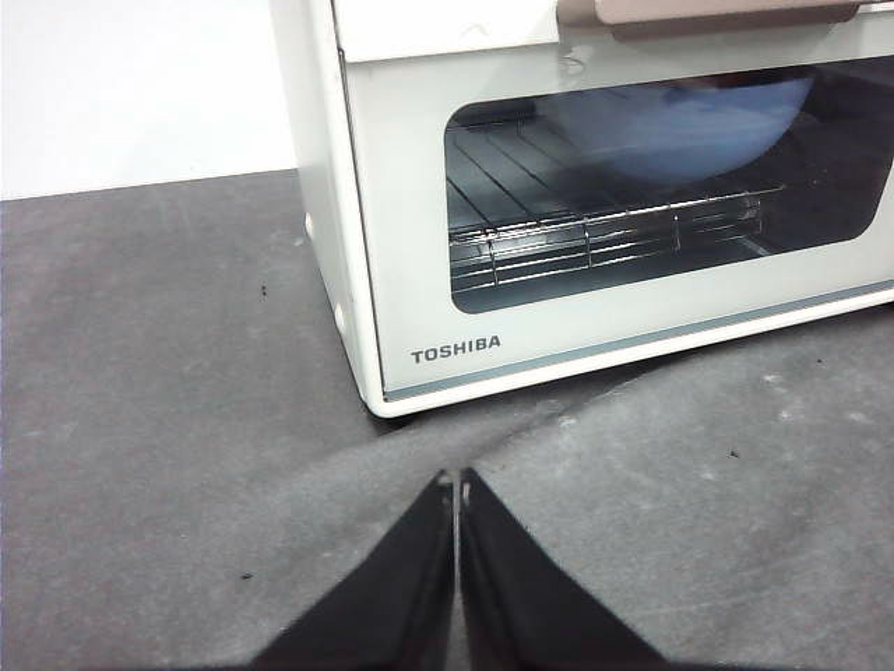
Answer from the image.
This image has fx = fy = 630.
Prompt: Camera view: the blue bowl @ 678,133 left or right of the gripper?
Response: right

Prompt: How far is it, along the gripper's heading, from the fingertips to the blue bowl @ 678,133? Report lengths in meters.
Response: 0.22

